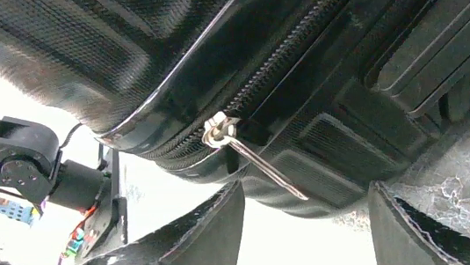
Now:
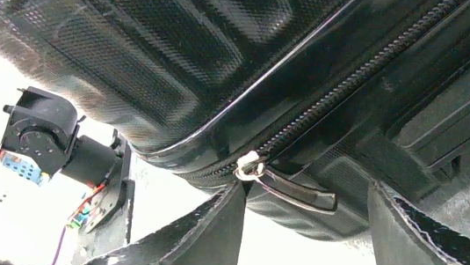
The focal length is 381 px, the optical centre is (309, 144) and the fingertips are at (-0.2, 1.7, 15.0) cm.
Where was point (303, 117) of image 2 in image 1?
[268, 64]
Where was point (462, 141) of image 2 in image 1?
[446, 75]
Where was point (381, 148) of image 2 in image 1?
[361, 97]
